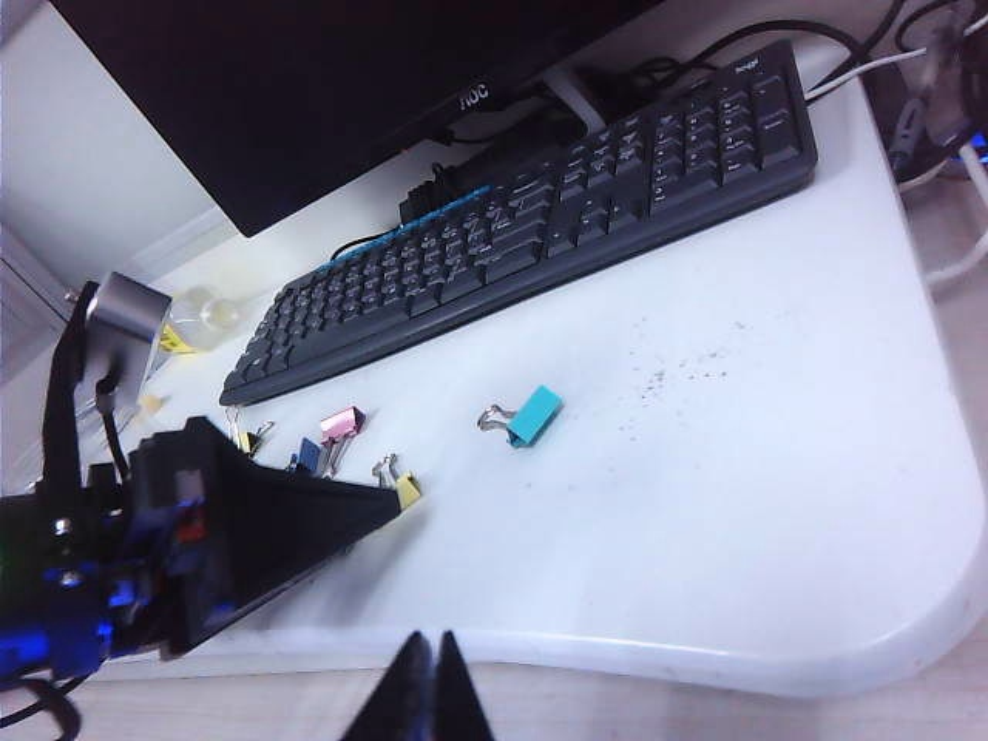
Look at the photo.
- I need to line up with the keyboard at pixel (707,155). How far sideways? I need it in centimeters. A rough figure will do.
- Right 11 cm
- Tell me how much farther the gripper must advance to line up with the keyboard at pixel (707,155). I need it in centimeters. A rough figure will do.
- 31 cm
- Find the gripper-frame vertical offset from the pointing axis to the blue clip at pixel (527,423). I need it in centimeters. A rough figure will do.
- Down 9 cm
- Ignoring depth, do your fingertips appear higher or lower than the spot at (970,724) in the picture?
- Higher
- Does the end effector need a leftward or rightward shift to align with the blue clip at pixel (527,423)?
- Right
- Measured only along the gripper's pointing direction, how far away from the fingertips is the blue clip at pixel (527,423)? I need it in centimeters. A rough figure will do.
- 18 cm
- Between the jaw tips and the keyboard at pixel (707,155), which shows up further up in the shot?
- The keyboard at pixel (707,155)
